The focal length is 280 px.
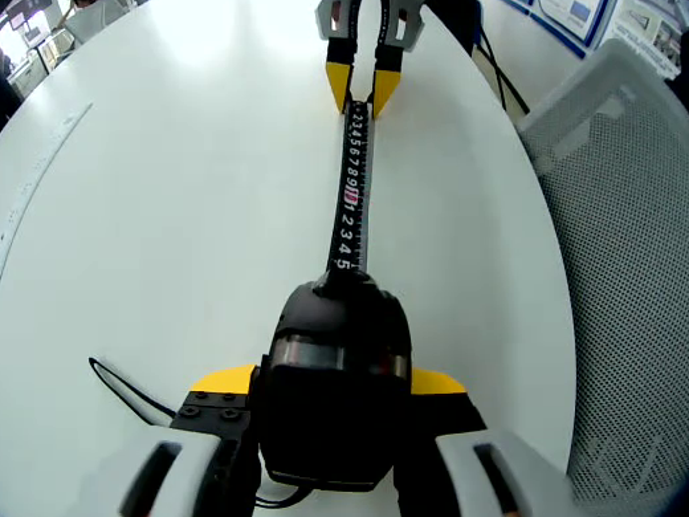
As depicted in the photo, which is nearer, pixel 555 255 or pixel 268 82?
pixel 555 255

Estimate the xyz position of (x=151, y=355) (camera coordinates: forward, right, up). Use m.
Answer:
(0.132, -0.116, -0.061)

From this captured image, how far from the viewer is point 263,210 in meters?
0.178

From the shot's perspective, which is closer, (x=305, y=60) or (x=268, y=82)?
(x=268, y=82)

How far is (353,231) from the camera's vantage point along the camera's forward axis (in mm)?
169

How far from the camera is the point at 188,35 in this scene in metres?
0.317

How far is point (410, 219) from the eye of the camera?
18.5 cm

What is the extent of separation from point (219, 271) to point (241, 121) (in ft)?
0.460

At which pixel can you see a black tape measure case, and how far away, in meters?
(333, 377), 0.065 meters

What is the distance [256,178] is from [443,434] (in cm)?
18.8

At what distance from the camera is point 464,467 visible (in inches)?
1.83

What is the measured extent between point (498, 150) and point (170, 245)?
0.293 meters

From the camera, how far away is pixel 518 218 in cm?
19.6

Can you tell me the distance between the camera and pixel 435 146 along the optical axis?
0.714ft

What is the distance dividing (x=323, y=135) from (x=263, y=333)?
0.157 metres

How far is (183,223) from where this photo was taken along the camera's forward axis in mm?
169

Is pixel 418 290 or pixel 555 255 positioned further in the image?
pixel 555 255

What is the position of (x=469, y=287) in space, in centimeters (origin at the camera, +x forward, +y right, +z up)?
(16.8, 8.1, -1.9)
